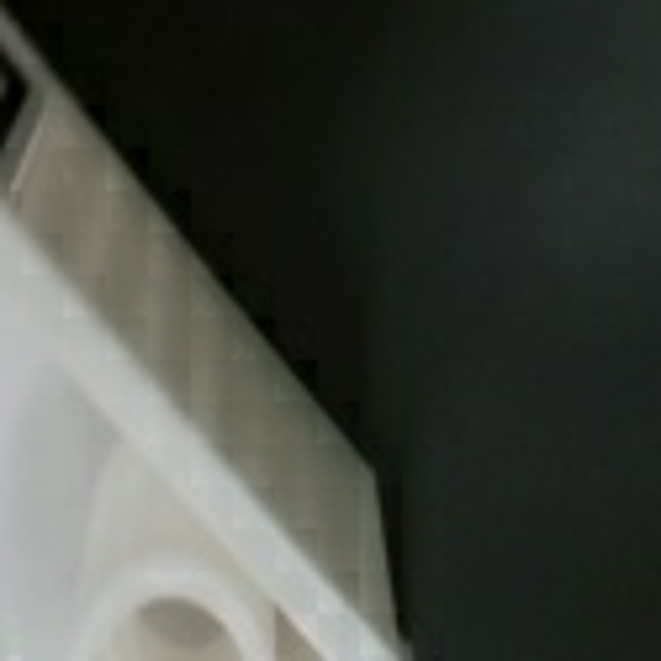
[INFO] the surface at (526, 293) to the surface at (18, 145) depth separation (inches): 1.4
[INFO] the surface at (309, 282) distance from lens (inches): 5.7
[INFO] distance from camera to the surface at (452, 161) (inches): 5.6
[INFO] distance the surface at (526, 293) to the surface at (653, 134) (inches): 1.0
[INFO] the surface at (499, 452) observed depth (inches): 6.2
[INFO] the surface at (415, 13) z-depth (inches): 5.4
